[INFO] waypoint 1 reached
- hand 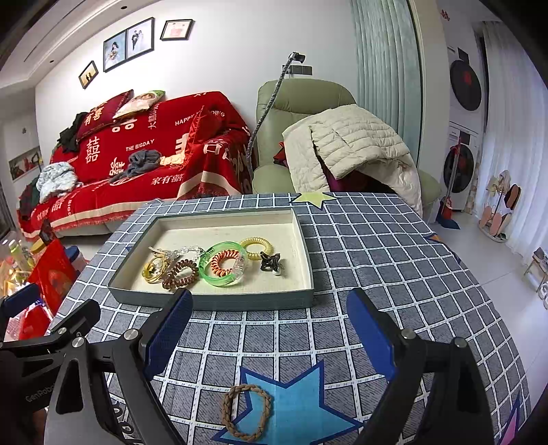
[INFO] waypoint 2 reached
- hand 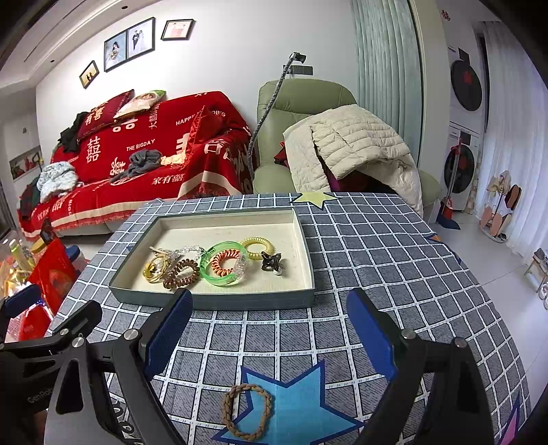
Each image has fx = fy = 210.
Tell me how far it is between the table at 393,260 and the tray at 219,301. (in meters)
0.28
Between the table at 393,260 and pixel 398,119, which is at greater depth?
pixel 398,119
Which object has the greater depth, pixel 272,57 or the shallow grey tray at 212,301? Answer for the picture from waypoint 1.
pixel 272,57
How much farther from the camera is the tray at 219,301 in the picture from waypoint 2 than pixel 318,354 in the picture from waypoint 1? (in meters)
0.04
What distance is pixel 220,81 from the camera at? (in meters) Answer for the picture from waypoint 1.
1.44
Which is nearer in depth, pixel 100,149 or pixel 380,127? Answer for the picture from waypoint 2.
pixel 380,127
